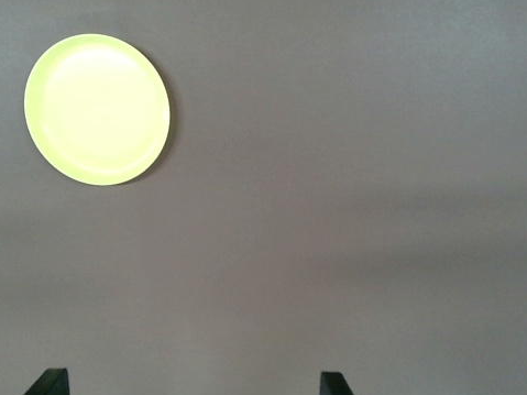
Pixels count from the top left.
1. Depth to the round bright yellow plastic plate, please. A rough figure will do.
54 cm.
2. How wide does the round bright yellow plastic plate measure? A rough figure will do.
18 cm.
